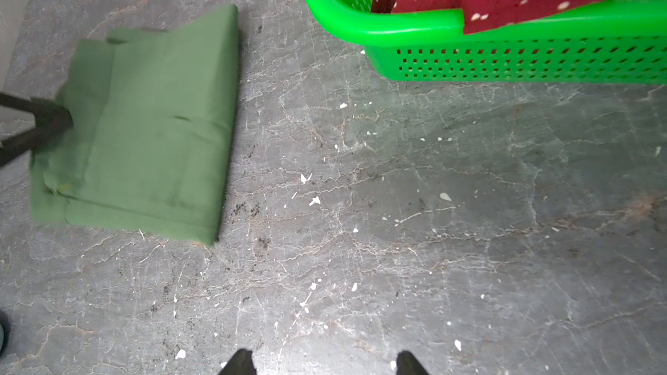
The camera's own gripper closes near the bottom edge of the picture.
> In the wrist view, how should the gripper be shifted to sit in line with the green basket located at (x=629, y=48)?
17.2 centimetres to the right and 9.9 centimetres up
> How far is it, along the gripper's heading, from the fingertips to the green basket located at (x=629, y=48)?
Approximately 11.2 centimetres
